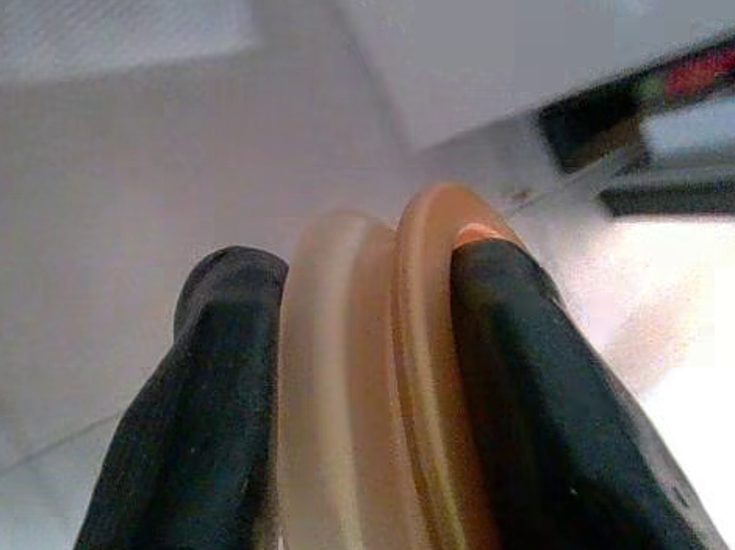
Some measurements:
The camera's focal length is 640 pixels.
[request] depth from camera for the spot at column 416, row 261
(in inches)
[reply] 3.3 in or so.
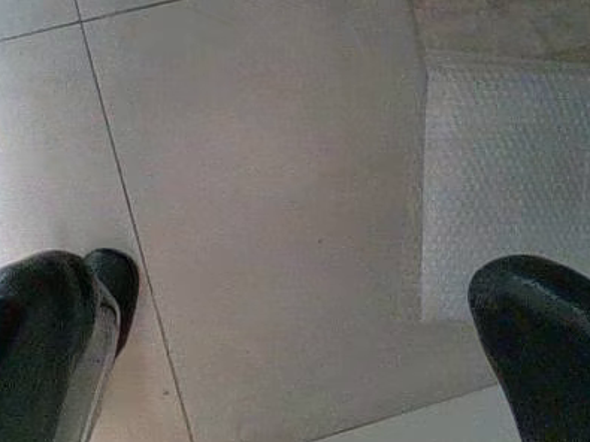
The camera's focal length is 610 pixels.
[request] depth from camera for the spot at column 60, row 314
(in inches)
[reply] 3.3 in or so.
